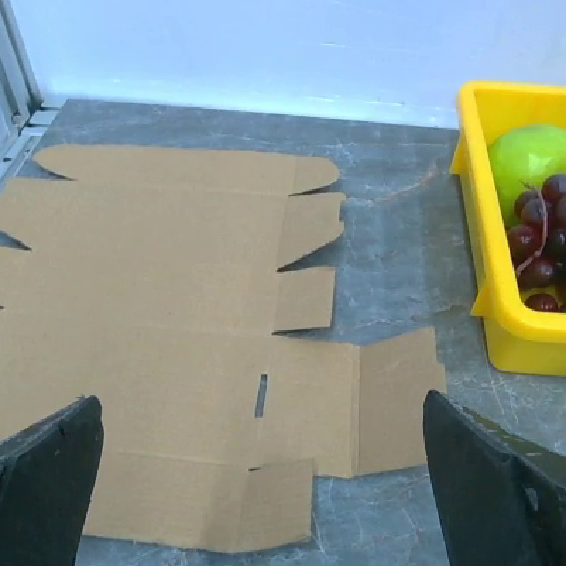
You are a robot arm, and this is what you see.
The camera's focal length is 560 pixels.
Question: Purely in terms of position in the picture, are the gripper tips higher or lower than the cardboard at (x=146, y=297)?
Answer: lower

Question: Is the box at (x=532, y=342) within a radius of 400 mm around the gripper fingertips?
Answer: yes

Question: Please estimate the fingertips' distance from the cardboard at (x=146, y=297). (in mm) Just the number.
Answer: 239

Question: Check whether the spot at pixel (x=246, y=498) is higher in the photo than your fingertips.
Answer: no

